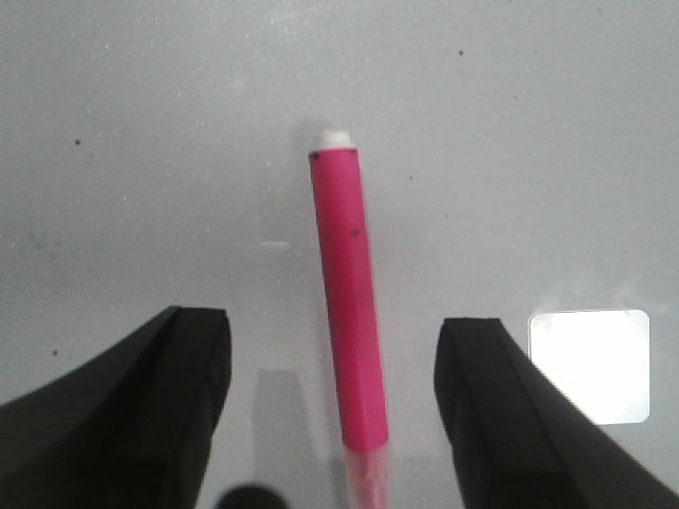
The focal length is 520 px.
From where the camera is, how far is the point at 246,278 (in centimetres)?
18.0

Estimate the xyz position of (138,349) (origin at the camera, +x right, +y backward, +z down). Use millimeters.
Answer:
(-35, -91, 21)

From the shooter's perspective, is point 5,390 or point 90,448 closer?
point 90,448

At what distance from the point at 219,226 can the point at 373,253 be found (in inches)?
2.13

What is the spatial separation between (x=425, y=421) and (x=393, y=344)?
29 millimetres

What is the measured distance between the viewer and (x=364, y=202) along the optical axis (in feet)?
0.580

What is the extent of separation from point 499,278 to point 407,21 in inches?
3.59

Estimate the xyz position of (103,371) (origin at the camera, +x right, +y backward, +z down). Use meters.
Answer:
(-0.038, -0.083, 0.022)

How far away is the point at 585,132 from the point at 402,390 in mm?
106

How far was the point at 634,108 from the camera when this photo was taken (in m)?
0.172

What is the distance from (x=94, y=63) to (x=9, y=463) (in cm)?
15.1

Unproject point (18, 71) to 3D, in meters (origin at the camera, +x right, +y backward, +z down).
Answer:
(-0.111, -0.180, -0.055)

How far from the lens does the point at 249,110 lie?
17.7 centimetres

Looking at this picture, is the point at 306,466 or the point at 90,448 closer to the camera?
the point at 90,448

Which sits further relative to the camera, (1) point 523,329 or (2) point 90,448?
(1) point 523,329

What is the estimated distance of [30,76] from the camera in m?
0.180

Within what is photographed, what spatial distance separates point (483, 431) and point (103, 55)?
169 millimetres

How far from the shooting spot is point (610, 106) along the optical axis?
0.565ft

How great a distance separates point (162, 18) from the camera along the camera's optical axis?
6.97 inches

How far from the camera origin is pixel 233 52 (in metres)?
0.177

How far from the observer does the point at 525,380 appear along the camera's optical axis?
0.090 metres
